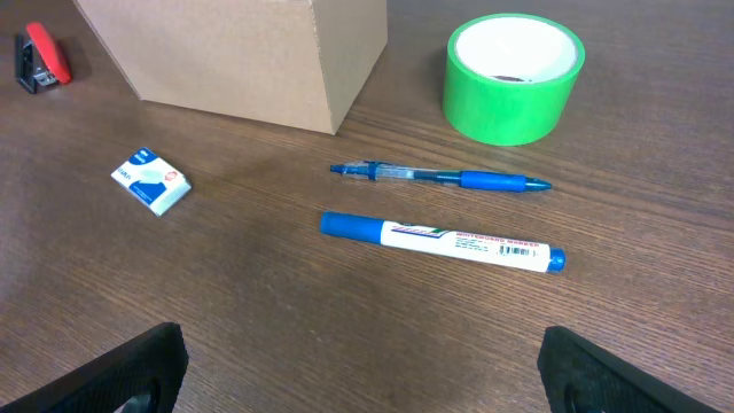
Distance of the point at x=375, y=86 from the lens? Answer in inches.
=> Approx. 12.6 inches
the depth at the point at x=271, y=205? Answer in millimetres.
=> Approx. 254 millimetres
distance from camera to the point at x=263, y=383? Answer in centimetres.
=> Approx. 18.8 centimetres
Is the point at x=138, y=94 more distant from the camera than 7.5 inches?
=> Yes
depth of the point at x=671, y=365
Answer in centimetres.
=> Approx. 17.7 centimetres
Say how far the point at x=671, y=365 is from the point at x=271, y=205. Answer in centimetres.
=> Approx. 23.7 centimetres
